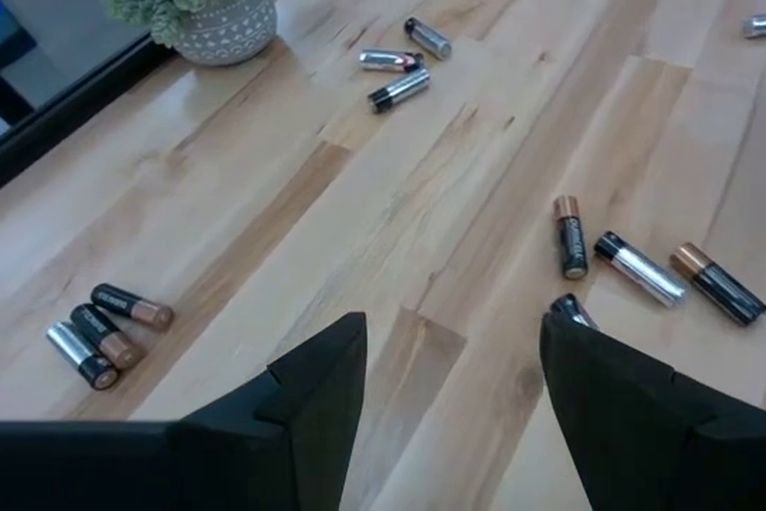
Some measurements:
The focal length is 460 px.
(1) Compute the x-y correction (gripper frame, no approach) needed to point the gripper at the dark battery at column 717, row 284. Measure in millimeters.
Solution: Right 145 millimeters / down 36 millimeters.
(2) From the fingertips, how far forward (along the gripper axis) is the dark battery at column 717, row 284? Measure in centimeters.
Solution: 11.9 centimeters.
